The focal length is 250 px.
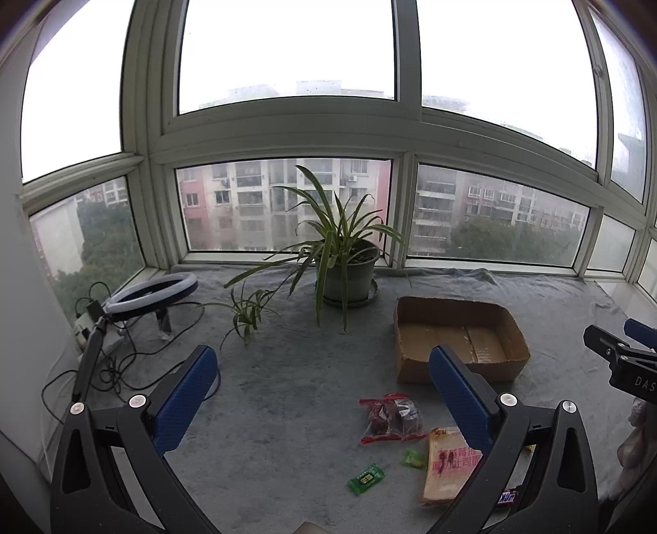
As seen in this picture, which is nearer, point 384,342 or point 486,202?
point 384,342

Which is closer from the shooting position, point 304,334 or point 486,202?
point 304,334

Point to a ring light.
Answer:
(151, 294)

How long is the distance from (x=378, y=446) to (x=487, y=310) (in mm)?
371

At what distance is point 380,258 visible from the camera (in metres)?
0.735

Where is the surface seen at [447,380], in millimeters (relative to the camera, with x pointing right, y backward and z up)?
(51, -88, -44)

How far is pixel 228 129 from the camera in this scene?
1.721 ft

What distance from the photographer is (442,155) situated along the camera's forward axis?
1.734ft

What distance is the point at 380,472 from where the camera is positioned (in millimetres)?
248

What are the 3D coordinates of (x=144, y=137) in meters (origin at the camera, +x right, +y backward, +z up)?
(-0.513, -0.511, 0.389)

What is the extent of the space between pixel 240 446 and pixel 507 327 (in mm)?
539

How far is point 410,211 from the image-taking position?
63.4 centimetres

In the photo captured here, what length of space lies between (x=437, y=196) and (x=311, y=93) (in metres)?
0.438

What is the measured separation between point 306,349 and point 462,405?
1.314 ft

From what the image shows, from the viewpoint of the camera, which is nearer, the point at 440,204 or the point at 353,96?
the point at 353,96

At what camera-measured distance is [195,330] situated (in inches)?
19.02

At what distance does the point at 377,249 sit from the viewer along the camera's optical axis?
553 mm

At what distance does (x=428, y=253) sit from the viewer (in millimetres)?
730

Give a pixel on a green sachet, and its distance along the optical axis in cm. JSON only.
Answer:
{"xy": [366, 479], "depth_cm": 23.9}
